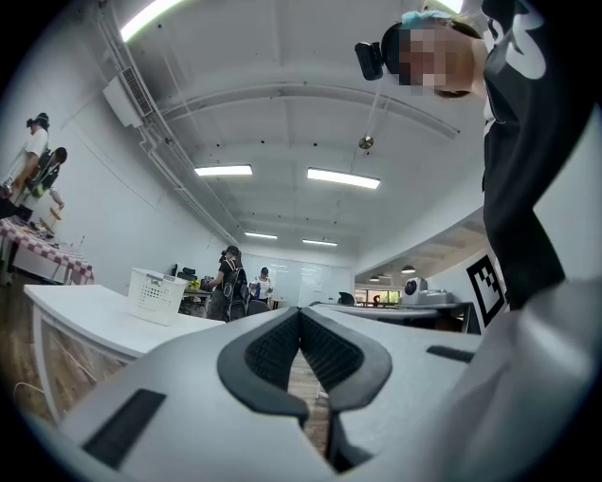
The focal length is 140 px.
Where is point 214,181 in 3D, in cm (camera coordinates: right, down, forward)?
(-252.4, -173.6, 363.1)

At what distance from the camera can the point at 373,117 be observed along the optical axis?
5.655 feet

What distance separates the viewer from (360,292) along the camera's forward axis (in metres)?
6.230

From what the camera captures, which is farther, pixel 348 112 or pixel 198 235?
pixel 198 235

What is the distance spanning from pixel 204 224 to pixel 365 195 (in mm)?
5089

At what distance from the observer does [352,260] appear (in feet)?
18.757

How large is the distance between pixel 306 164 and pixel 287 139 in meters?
0.709

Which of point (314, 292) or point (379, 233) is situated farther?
point (314, 292)

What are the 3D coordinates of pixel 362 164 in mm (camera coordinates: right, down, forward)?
(1308, -1616, 2681)

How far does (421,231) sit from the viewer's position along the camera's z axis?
2425 mm

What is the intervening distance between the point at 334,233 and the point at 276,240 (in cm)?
246.4

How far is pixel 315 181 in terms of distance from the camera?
336.5 cm

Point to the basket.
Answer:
(155, 296)

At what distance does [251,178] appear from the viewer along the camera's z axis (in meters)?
3.493

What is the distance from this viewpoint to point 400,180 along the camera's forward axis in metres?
2.833

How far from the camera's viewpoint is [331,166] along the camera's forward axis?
2874 mm

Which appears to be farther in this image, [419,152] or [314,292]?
[314,292]

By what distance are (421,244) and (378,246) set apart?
5.546ft
